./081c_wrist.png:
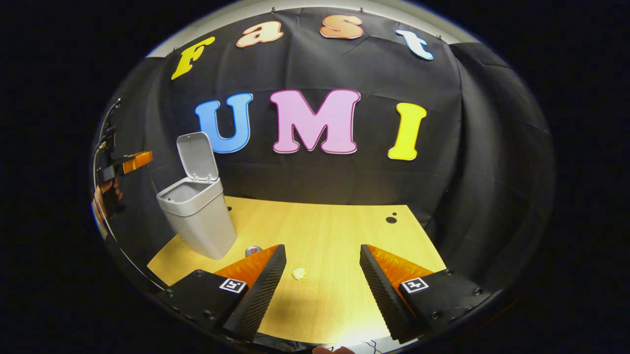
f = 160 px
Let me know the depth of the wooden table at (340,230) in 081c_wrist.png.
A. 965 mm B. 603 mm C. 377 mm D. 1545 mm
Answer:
B
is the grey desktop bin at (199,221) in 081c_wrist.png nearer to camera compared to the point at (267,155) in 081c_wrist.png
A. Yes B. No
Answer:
A
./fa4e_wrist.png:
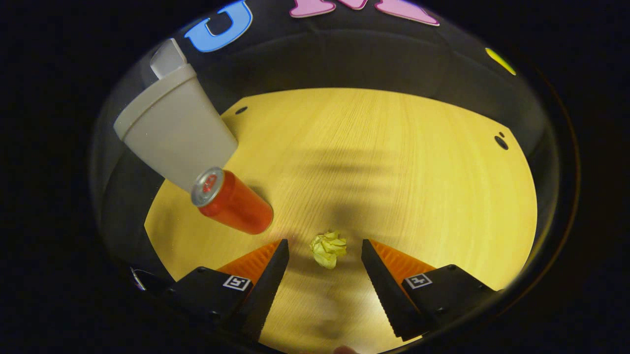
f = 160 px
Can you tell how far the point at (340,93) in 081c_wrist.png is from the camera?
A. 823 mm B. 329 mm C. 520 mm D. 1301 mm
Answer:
C
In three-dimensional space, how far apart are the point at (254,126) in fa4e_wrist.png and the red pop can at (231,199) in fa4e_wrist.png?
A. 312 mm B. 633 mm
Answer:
A
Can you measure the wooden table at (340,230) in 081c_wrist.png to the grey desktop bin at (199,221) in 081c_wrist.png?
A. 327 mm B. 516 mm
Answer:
B
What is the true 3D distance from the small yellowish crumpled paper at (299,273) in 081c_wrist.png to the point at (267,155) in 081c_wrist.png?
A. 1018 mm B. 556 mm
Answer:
B
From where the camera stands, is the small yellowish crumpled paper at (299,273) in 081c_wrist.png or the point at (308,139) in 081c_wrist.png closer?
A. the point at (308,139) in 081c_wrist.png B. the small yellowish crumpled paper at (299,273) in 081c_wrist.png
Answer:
B
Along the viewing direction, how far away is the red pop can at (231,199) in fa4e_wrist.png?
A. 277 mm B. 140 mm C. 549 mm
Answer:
B
